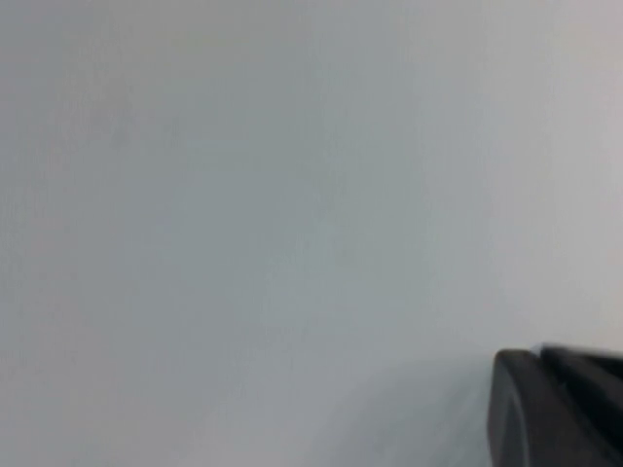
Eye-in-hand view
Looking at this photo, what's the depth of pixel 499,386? Approximately 105mm.
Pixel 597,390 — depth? Approximately 92mm.
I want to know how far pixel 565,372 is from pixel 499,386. Approximately 11mm.
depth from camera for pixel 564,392 Approximately 93mm.
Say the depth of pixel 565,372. Approximately 99mm.
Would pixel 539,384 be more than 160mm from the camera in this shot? No.
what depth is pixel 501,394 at Approximately 104mm.
